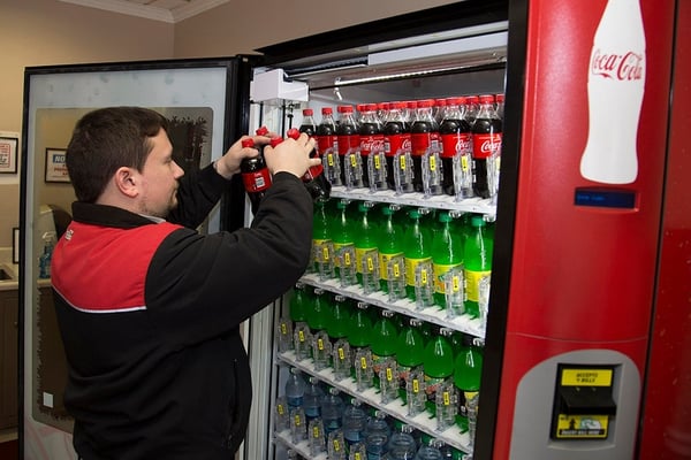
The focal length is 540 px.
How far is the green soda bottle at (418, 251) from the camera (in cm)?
191.9
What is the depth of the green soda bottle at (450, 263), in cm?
179.7
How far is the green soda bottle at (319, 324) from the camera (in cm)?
230.7
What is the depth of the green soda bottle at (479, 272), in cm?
170.9
